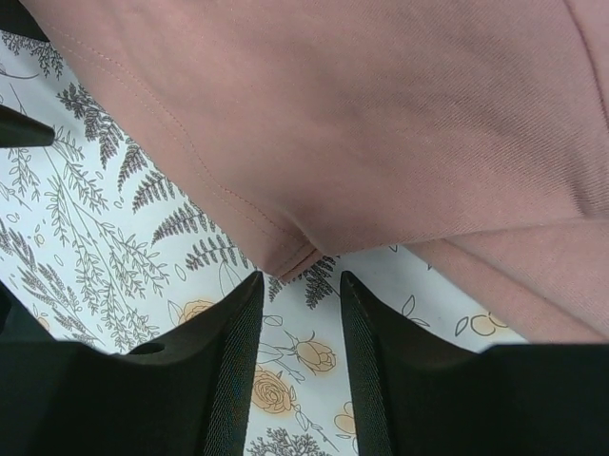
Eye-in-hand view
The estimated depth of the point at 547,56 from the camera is 0.094 m.
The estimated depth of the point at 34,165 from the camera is 0.199 m.
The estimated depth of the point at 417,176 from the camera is 0.110 m.
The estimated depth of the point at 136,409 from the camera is 0.046 m.
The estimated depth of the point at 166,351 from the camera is 0.074 m.
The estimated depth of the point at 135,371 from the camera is 0.043 m.
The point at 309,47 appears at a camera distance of 0.110 m.
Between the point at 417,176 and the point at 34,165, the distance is 0.200 m.
